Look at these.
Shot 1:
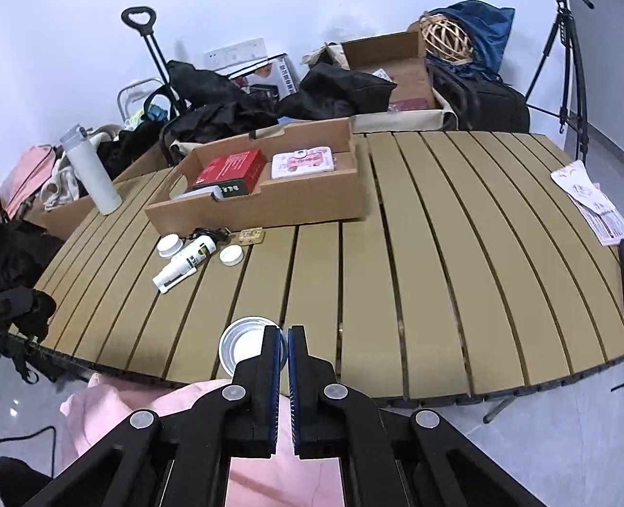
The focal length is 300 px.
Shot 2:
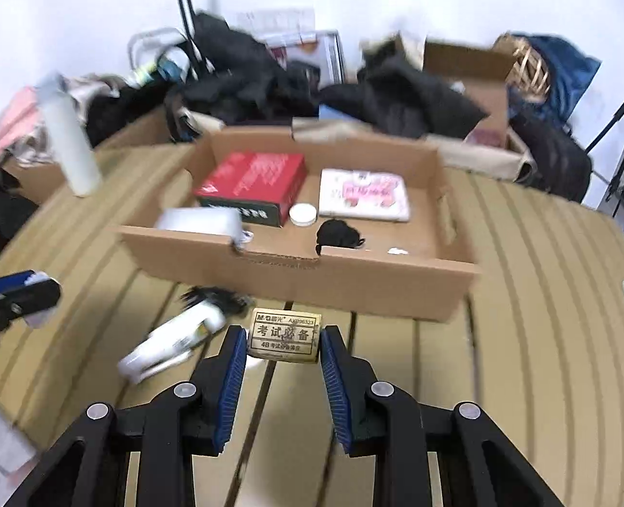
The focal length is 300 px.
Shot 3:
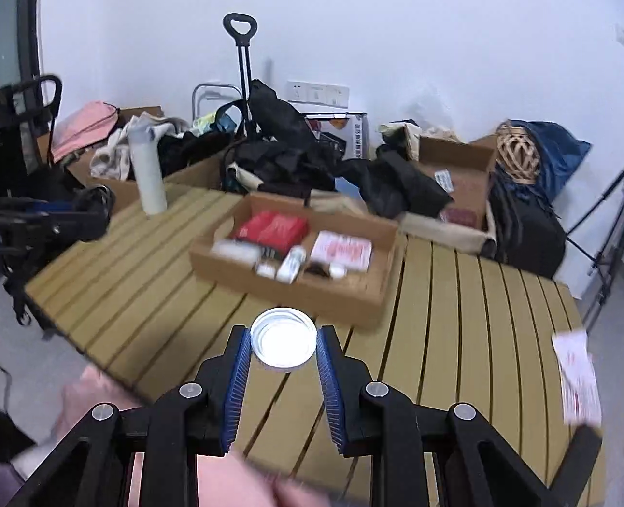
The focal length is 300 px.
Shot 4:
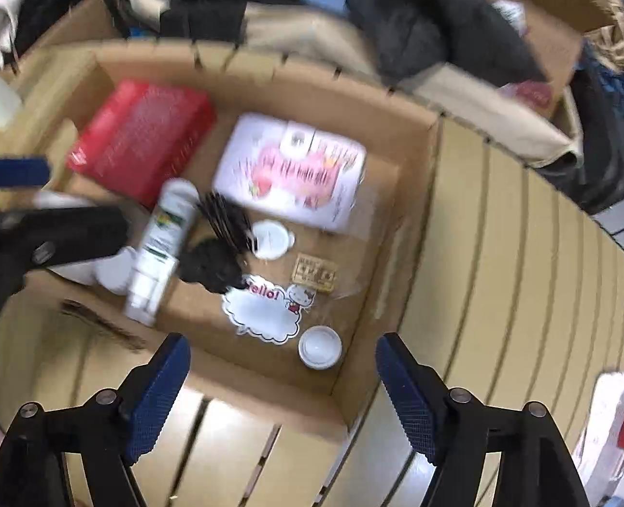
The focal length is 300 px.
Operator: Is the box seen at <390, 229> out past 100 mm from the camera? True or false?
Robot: true
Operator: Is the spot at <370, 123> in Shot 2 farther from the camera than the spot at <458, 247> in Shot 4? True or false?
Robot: true
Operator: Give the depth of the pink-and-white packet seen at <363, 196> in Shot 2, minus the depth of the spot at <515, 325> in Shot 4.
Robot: 114 mm
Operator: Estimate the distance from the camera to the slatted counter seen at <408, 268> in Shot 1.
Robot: 316 mm
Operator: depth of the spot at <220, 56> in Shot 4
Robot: 195 mm
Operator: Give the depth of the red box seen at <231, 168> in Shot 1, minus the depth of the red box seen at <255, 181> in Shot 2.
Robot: 156 mm
